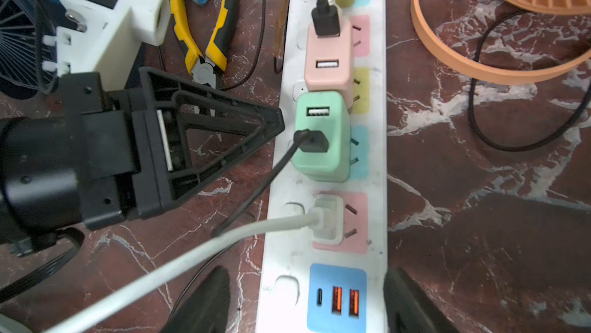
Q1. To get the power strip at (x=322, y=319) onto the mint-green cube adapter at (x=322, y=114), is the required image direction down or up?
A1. Up

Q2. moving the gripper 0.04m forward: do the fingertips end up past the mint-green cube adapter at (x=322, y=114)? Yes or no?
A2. No

